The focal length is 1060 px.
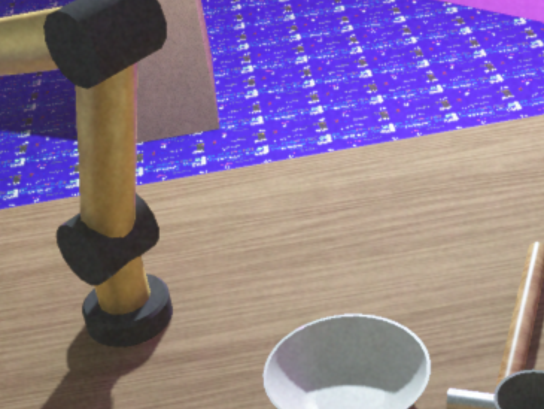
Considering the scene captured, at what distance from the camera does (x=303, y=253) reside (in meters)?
1.38

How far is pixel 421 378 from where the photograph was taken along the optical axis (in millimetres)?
1118

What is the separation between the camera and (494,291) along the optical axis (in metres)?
1.26

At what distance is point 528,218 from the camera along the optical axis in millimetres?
1377

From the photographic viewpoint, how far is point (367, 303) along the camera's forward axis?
128.0 centimetres

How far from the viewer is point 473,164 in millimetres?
1501

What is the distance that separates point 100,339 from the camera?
1.28m

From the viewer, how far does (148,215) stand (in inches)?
48.74
